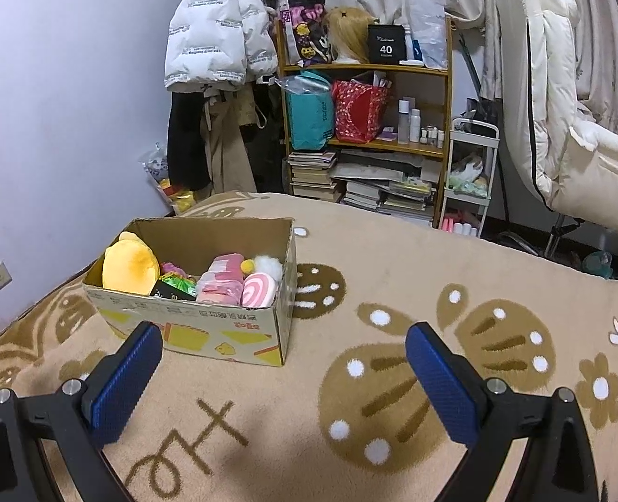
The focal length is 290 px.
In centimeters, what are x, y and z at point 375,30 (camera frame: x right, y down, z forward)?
(27.2, -81.7, 83.9)

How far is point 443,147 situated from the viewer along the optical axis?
1008 millimetres

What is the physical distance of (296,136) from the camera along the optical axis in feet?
3.737

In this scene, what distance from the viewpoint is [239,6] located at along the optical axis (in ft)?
2.527

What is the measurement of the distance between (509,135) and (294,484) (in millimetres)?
1017

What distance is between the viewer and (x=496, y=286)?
397 millimetres

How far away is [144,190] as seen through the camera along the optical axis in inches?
48.31

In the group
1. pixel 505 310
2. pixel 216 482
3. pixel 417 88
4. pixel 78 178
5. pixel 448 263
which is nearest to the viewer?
pixel 216 482

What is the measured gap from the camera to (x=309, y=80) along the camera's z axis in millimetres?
1006

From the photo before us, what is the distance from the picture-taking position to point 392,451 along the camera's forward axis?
0.225 meters

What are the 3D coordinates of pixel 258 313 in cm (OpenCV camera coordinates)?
(-4.4, 5.6, 25.1)

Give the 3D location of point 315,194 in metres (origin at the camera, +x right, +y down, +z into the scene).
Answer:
(0.029, -0.250, 1.287)

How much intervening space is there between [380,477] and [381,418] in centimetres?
6.6

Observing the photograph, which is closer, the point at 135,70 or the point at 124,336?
the point at 124,336

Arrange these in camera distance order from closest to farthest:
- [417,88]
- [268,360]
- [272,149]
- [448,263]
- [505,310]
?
[268,360] < [505,310] < [448,263] < [417,88] < [272,149]

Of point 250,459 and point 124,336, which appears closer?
point 250,459

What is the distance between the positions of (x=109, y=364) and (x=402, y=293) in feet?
1.267

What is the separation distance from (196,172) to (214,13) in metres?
0.682

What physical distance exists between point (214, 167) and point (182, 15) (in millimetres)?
692

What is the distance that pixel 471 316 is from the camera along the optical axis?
352mm

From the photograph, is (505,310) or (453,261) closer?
(505,310)

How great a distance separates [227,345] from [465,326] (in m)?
0.299

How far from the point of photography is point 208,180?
1216mm
